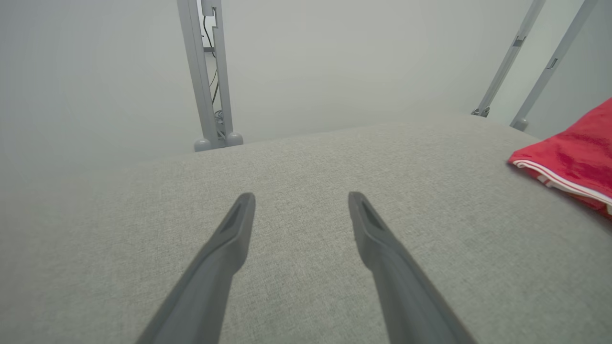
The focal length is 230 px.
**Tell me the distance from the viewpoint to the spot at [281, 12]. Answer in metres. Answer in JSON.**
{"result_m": 0.478}

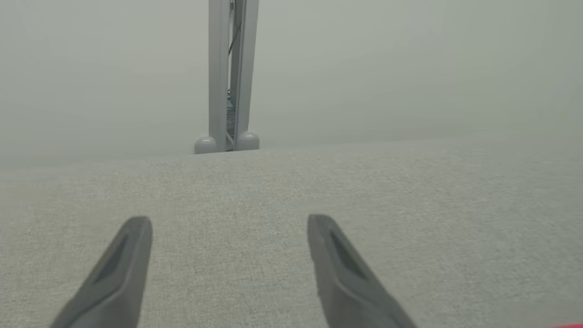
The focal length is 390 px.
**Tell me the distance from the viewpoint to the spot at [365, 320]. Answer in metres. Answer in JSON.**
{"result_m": 0.074}

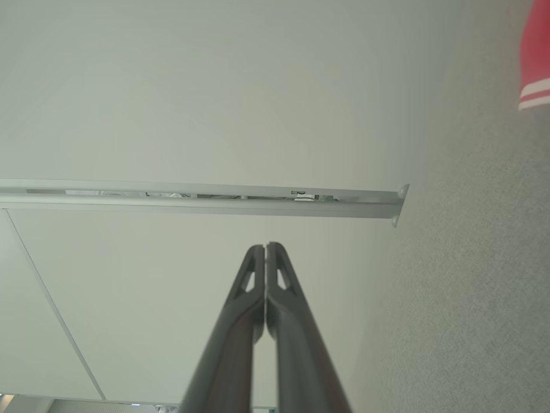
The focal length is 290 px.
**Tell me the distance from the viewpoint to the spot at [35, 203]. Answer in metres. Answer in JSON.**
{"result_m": 0.725}

